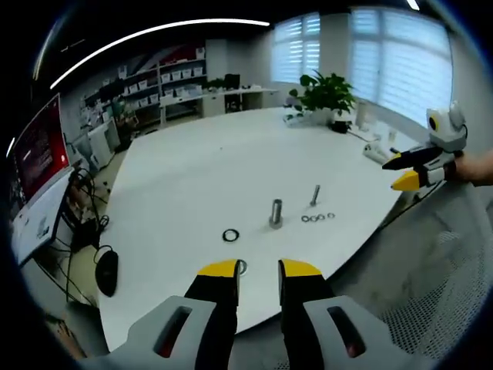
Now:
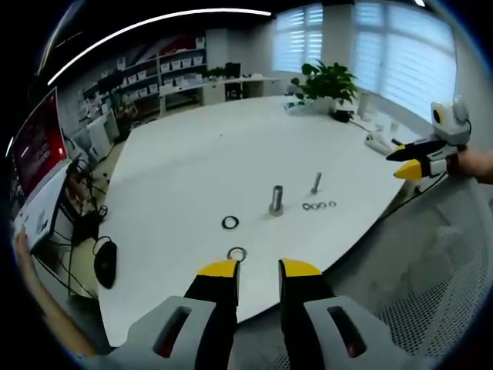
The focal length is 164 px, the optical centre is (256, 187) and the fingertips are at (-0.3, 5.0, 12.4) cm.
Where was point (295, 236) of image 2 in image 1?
[294, 248]
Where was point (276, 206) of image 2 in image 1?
[275, 218]
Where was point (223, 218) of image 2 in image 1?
[224, 231]
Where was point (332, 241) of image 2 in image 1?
[331, 252]
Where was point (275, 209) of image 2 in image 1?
[274, 221]
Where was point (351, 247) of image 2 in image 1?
[351, 256]
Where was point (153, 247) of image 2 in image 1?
[155, 257]
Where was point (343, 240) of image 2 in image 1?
[342, 250]
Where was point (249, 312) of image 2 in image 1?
[250, 321]
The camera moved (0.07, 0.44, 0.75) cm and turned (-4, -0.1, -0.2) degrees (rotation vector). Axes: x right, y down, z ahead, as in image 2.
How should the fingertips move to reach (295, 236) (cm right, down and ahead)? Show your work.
In image 1: (294, 248)
Lens distortion: small
Corrected for the turn = (294, 248) rotated by (4, 0.1, 0.2) degrees = (293, 235)
Parallax in x = 293 − 295 = -2 px, too small to triangulate
Depth ≈ 30.2 cm
Right of the camera ≈ 7.6 cm
Down from the camera ≈ 9.4 cm
Offset = (right, down, depth) − fingertips = (7.6, 9.4, 30.2) − (-0.3, 5.0, 12.4) = (7.9, 4.4, 17.8) cm
If I closed now, would that point be between the fingertips? no
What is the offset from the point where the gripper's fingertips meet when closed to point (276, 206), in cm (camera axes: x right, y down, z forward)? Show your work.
In image 1: (275, 218)
Lens distortion: small
Corrected for the turn = (275, 218) rotated by (4, 0.1, 0.2) degrees = (275, 206)
Parallax in x = 275 − 276 = -1 px, too small to triangulate
Depth ≈ 32.8 cm
Right of the camera = (x − centre x) × depth ÷ focal length = (276 − 256) × 32.8 ÷ 164 = 4.0 cm
Down from the camera = (y − centre y) × depth ÷ focal length = (206 − 187) × 32.8 ÷ 164 = 3.8 cm
Offset = (right, down, depth) − fingertips = (4.0, 3.8, 32.8) − (-0.3, 5.0, 12.4) = (4.3, -1.2, 20.4) cm
If I closed now, would that point be between the fingertips? no
